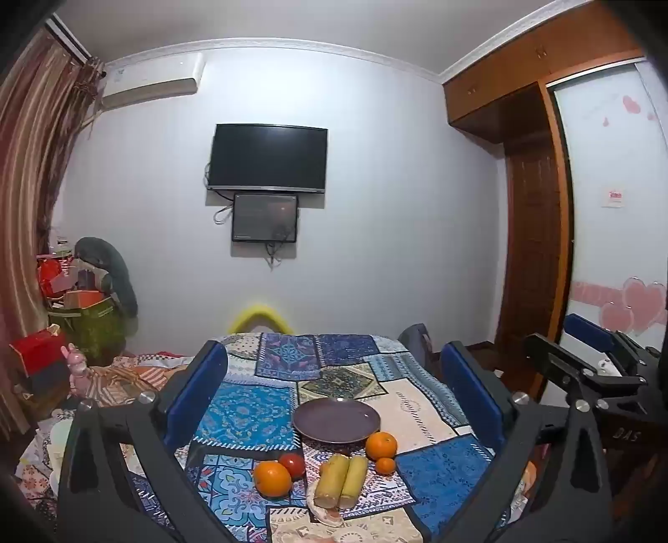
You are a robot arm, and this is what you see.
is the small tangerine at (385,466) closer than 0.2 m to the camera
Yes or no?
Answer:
No
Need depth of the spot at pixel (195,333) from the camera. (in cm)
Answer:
147.4 cm
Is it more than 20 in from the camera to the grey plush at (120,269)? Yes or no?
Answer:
Yes
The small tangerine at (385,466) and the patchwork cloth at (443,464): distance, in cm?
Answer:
12.4 cm
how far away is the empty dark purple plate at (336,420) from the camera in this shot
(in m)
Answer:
0.516 m
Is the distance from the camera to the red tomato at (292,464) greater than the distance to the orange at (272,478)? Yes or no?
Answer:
Yes
